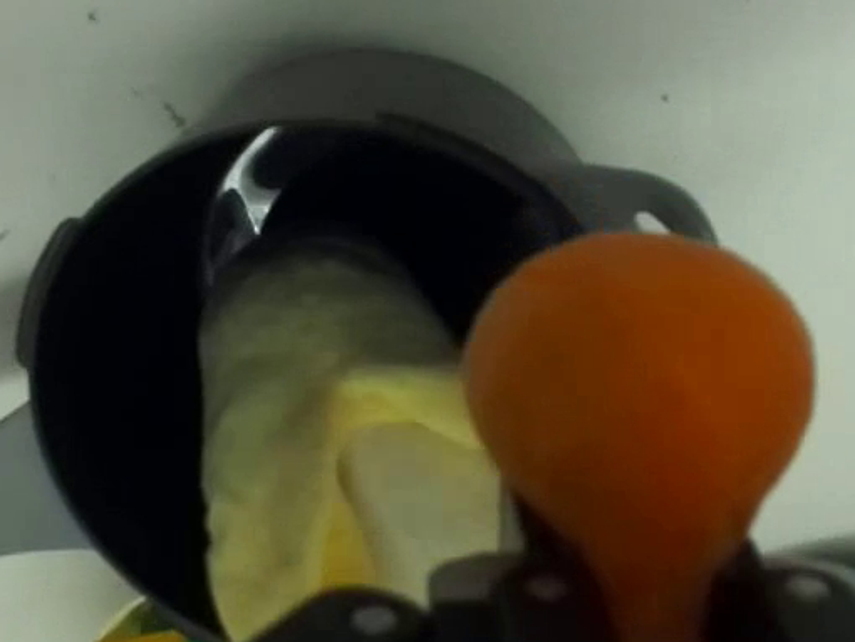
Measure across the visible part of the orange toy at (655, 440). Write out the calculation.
Physical size ≈ 3.7 cm
Edges: (546, 517), (807, 335)
Size in pixels = √((807 − 546)² + (517 − 335)²) = 318 px
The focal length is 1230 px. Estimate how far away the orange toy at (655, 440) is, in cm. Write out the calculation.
Depth = focal length × physical size / size in pixels = 1230 × 3.7 / 318 = 14.3 cm
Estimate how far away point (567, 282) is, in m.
0.143
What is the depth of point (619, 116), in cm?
28.1
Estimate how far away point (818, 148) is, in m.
0.281
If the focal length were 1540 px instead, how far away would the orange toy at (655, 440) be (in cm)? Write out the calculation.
Depth = focal length × physical size / size in pixels = 1540 × 3.7 / 318 = 17.9 cm
